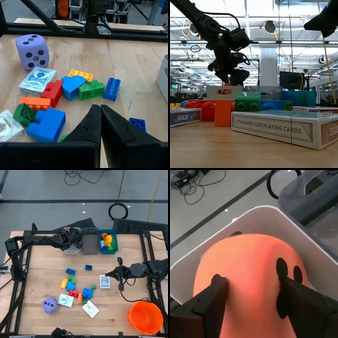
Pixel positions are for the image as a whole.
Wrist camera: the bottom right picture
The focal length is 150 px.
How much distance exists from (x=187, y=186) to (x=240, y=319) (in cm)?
221.5

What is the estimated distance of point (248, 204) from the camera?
1.431 meters

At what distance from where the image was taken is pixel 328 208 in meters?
0.213

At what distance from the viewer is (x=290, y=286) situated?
92 mm

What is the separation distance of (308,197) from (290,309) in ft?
0.425

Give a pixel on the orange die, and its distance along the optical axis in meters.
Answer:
(246, 277), 0.096 meters

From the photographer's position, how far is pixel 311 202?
0.183 meters

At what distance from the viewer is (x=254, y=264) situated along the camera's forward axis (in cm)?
10.0

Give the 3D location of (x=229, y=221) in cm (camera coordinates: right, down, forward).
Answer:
(-23.5, -30.2, 141.5)

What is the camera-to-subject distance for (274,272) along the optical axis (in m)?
0.104

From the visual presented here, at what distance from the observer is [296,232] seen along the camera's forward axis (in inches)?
5.28

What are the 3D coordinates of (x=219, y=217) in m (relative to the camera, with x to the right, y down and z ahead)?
(-0.345, -0.365, 1.483)

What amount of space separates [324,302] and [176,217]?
6.407ft

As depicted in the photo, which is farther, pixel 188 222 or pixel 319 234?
pixel 188 222

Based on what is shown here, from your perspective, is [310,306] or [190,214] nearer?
[310,306]

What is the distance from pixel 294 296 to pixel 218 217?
1503mm

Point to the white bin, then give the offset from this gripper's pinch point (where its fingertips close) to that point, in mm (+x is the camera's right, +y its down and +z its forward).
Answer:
[181,271], offset (-73, -3, 38)

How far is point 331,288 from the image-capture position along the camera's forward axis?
136 mm

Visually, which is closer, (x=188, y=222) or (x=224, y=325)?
(x=224, y=325)
